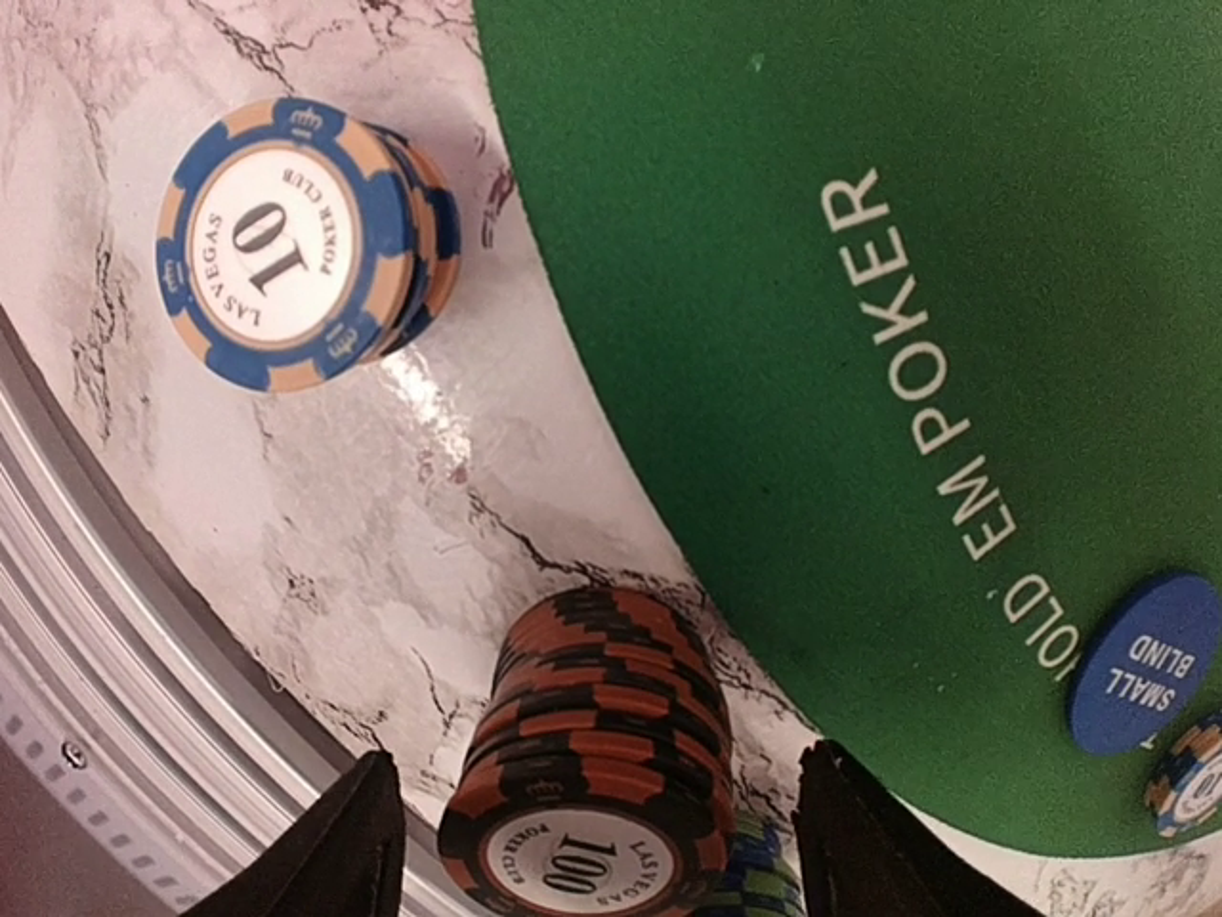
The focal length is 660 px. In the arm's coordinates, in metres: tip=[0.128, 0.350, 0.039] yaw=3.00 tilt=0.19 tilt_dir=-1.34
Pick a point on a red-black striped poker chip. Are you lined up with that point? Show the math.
Red-black striped poker chip: pixel (554, 835)
Where the gripper would land: (602, 787)
Error right in the image ≈ -0.005 m
Error up in the image ≈ 0.007 m (as if seen from straight overhead; perspective puts the point's pixel below the landing spot)
Image right, in the arm's axes = (cos(yaw), sin(yaw)) = (cos(3.00), sin(3.00)) = (-0.990, 0.141)
Image up, in the arm's axes = (-sin(yaw), cos(yaw)) = (-0.141, -0.990)
Move = error right × image right + error up × image up = -0.005 × (-0.990, 0.141) + 0.007 × (-0.141, -0.990) = (0.004, -0.008) m
New position = tip + move = (0.128, 0.350) + (0.004, -0.008) = (0.132, 0.342) m
Length of the move = √(0.004² + (-0.008)²) = 0.009 m
Lined up (within 0.02 m)? 0.009 < 0.02, so yes
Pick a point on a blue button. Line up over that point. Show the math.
Blue button: pixel (1148, 660)
Where the gripper would land: (602, 787)
Error right in the image ≈ 0.122 m
Error up in the image ≈ 0.000 m
Image right, in the arm's axes = (cos(yaw), sin(yaw)) = (cos(3.00), sin(3.00)) = (-0.990, 0.141)
Image up, in the arm's axes = (-sin(yaw), cos(yaw)) = (-0.141, -0.990)
Move = error right × image right + error up × image up = 0.122 × (-0.990, 0.141) + 0.000 × (-0.141, -0.990) = (-0.121, 0.017) m
New position = tip + move = (0.128, 0.350) + (-0.121, 0.017) = (0.007, 0.367) m
Length of the move = √((-0.121)² + 0.017²) = 0.122 m
Lined up before the move (within 0.02 m)? 0.122 ≥ 0.02, so no
